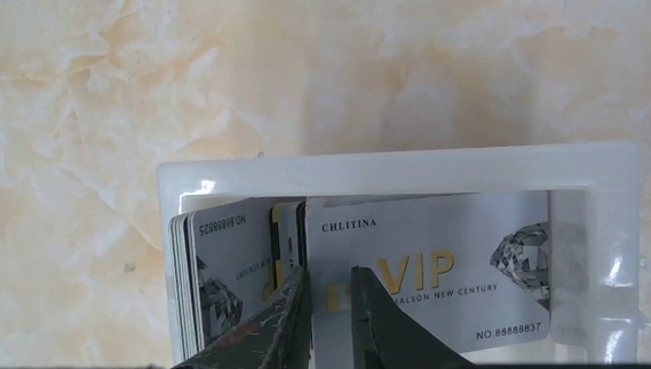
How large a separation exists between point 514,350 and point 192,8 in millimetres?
189

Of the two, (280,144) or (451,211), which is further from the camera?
(280,144)

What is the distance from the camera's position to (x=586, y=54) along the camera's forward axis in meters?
0.172

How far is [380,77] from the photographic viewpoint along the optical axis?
7.73 inches

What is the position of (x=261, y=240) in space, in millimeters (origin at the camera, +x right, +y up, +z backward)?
(-21, -18, -164)

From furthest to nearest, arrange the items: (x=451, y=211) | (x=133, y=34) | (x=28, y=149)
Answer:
(x=28, y=149) → (x=133, y=34) → (x=451, y=211)

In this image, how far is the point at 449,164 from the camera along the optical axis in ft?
0.408

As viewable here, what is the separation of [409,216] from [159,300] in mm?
141

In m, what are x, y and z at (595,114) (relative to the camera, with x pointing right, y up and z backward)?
(0.096, 0.025, -0.173)

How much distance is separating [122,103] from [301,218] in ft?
0.404

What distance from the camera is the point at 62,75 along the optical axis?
24.6cm

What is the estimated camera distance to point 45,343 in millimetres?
262

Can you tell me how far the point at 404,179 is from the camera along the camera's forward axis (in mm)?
127

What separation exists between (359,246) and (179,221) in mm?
55

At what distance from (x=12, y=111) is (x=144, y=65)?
8.3cm

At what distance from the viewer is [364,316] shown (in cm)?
10.2

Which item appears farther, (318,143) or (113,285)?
(113,285)

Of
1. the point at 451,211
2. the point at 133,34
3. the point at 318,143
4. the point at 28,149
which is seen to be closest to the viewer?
the point at 451,211

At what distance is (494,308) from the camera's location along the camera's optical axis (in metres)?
0.162

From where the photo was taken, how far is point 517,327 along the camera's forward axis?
0.163 metres

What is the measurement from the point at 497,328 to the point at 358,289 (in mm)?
67

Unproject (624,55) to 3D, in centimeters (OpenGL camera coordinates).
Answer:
(10.4, 4.5, -16.9)

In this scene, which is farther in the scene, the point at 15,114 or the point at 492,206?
the point at 15,114
